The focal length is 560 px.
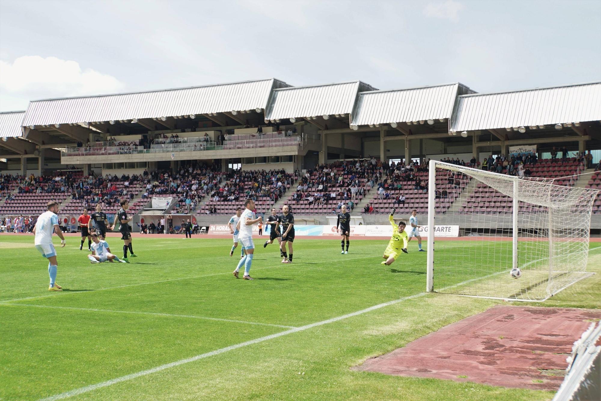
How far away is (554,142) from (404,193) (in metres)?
14.7

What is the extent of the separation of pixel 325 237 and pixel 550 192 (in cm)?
2693

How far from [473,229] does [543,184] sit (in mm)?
26849

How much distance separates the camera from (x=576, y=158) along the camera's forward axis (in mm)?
45125

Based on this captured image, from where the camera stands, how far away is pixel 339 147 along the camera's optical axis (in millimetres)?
59000

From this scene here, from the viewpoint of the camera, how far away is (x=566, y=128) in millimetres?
47781

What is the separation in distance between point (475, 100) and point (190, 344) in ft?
150

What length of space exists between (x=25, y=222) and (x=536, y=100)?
4929cm

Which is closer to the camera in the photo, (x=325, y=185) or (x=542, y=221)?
(x=542, y=221)

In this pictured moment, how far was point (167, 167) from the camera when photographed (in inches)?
2589

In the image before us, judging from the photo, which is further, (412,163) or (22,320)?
(412,163)

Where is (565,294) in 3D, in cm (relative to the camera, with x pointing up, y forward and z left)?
(-207, 1235, -582)

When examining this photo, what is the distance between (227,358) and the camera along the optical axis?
6766 millimetres

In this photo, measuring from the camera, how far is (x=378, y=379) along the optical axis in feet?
19.4

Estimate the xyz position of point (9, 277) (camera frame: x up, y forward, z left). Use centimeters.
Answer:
(-207, 1520, 787)

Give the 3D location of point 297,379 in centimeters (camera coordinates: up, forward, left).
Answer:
(-188, 592, 3)

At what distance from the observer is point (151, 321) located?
8906 mm

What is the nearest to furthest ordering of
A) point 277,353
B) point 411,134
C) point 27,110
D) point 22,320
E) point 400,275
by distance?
point 277,353 < point 22,320 < point 400,275 < point 411,134 < point 27,110

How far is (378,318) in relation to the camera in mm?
9391

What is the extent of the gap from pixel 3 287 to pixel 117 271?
384 cm

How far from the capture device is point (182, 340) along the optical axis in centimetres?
766

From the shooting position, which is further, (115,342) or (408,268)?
(408,268)

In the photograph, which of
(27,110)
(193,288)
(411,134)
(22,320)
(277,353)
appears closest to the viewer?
(277,353)
